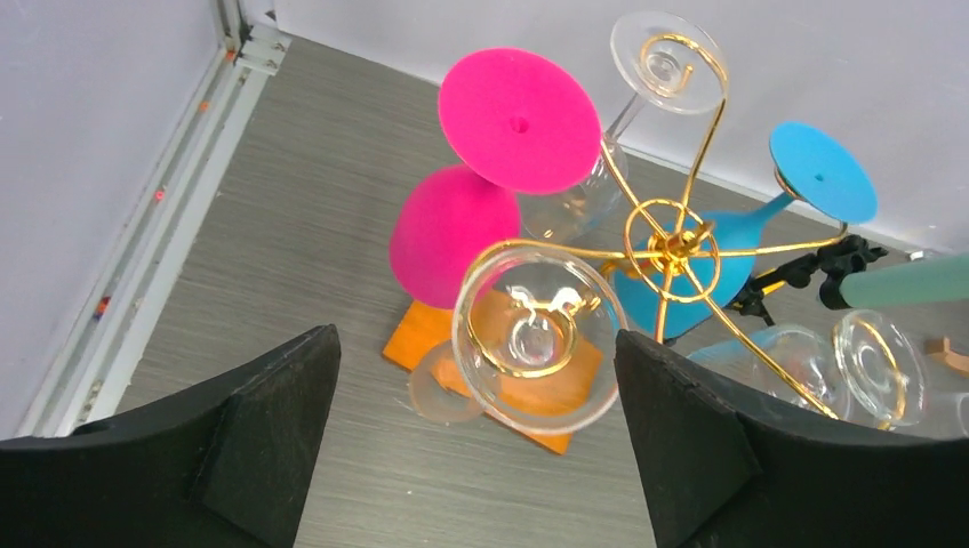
Query: What's the distance between the gripper's fingertips and the orange block at pixel x=553, y=394?
Result: 4.9 cm, roughly.
